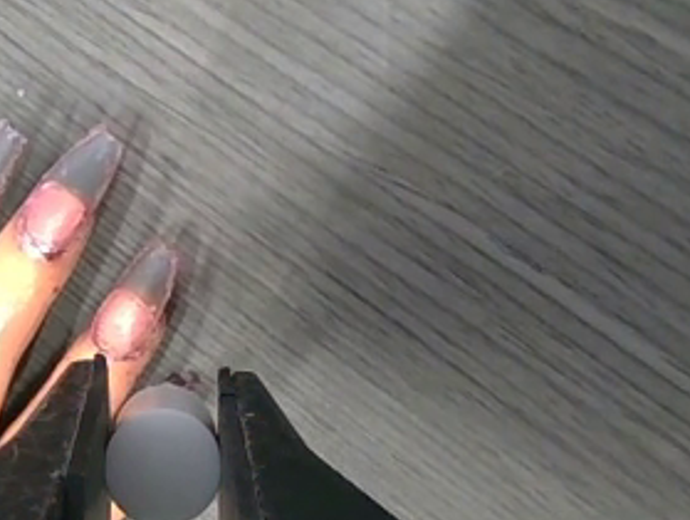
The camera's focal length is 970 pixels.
the surface at <673, 451>/the surface at <21, 186> farther from lens ... The surface at <21, 186>.
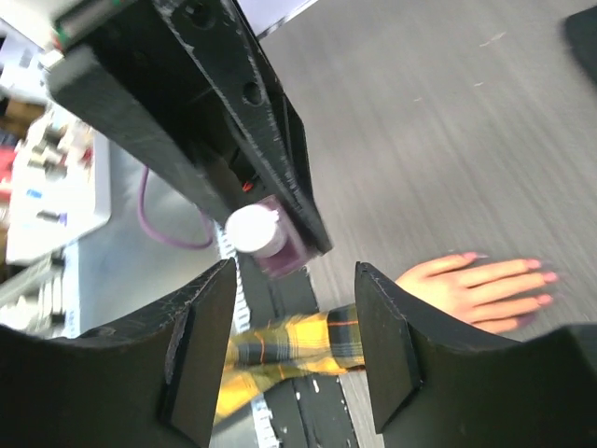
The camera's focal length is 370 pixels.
the surface at <237, 389>/the surface at <147, 25> farther from lens ... The surface at <237, 389>.
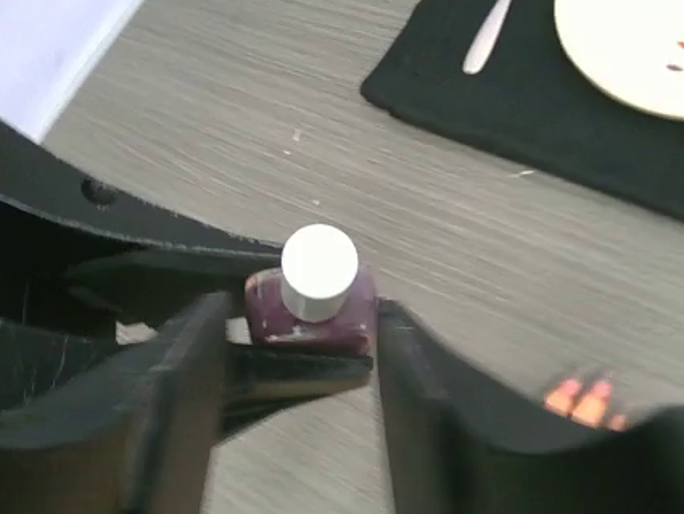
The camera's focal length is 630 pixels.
the surface at <16, 74>/the surface at <490, 363> farther from lens ... The surface at <16, 74>.
